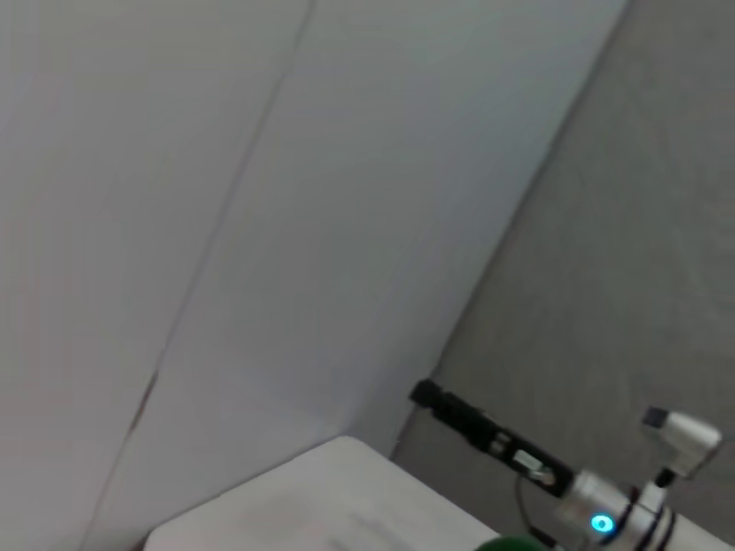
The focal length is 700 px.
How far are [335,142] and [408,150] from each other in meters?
0.141

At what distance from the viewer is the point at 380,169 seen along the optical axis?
624 mm

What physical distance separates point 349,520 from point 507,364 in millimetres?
519

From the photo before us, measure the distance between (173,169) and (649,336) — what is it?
884 mm

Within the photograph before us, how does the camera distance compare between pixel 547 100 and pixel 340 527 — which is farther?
pixel 547 100

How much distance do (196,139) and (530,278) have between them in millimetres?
833

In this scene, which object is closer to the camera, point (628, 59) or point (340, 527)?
point (340, 527)

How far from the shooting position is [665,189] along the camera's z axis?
1.056 meters

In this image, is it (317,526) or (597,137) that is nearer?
(317,526)

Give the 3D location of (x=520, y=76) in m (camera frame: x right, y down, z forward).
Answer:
(0.190, -0.239, 0.830)

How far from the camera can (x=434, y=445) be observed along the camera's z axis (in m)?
1.215

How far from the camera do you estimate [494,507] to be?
3.873 feet

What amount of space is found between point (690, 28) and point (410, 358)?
0.638 m

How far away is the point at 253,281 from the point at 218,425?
0.143m

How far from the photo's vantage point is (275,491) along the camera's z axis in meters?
0.710

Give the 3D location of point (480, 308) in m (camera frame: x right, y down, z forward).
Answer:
(0.203, 0.050, 1.173)

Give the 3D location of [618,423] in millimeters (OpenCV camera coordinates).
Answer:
(402, 225, 1096)

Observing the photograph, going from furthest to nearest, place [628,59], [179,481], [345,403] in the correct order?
[628,59] → [345,403] → [179,481]

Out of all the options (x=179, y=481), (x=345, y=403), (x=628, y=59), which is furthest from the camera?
(x=628, y=59)

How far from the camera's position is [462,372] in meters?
1.190

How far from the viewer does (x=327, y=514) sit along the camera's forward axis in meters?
0.714

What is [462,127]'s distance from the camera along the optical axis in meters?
0.752

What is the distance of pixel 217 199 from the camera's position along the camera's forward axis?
43.8cm
